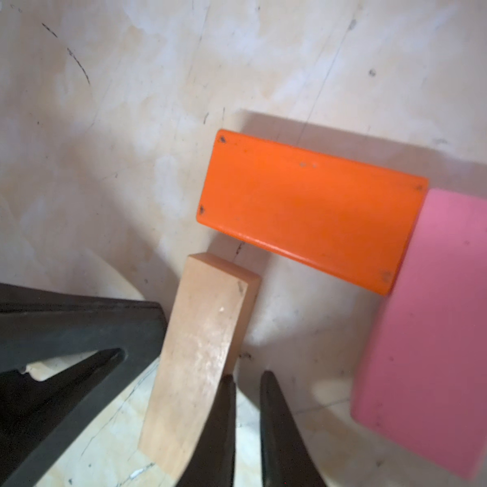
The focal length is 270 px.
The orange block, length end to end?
5.8cm, roughly.
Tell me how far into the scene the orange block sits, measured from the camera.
7.3cm.
